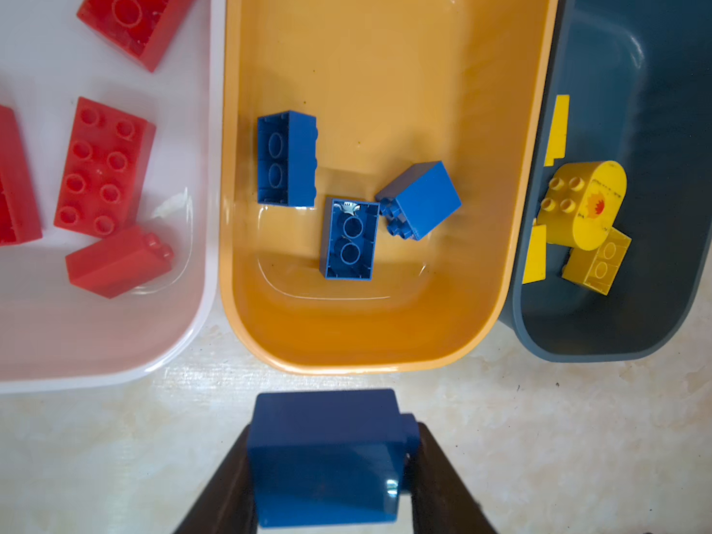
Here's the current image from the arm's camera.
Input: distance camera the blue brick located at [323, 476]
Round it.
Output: 3 inches.
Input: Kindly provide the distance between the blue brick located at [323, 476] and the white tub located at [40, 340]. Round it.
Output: 7 inches.
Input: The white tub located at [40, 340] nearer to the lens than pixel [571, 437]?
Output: Yes.
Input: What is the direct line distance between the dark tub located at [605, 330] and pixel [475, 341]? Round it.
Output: 6 inches.
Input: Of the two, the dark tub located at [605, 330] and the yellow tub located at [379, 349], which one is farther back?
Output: The dark tub.
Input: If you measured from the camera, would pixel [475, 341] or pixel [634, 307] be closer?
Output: Pixel [475, 341].
